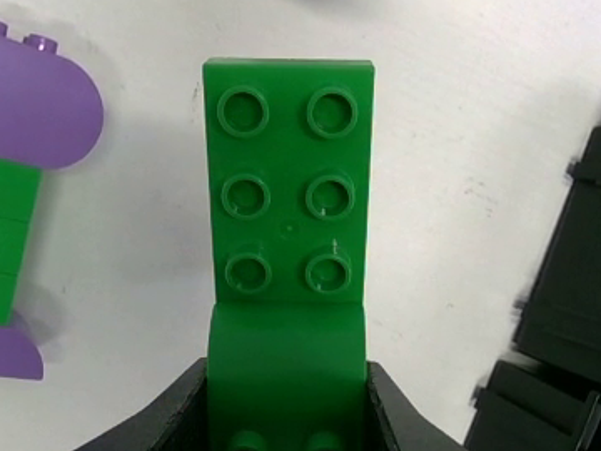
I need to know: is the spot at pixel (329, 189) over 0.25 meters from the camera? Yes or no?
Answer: no
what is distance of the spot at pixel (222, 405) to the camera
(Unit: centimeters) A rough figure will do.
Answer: 12 centimeters
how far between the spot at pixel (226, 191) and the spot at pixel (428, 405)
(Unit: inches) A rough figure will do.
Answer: 11 inches
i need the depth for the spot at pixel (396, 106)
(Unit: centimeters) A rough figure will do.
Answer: 33 centimeters
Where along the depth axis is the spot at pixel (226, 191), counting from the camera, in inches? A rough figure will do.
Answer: 5 inches
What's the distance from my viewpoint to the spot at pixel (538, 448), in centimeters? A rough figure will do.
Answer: 35 centimeters
